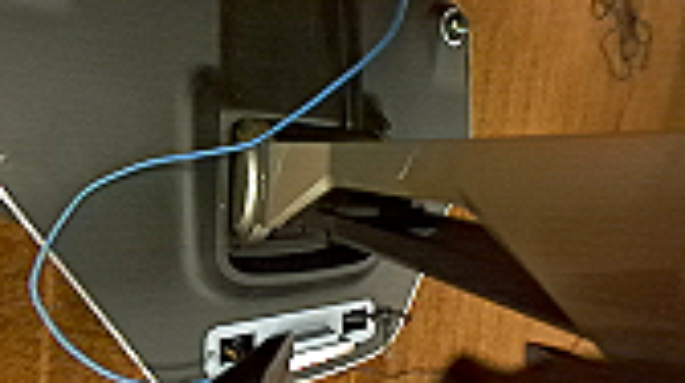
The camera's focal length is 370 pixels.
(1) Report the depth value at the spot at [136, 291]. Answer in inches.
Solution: Approx. 14.1 in
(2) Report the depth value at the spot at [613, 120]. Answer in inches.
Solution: Approx. 59.7 in
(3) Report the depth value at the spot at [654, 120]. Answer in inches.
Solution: Approx. 67.4 in
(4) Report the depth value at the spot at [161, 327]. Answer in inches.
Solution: Approx. 14.5 in
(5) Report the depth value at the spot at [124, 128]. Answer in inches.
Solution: Approx. 14.0 in
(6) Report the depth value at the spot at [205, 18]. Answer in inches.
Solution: Approx. 15.7 in
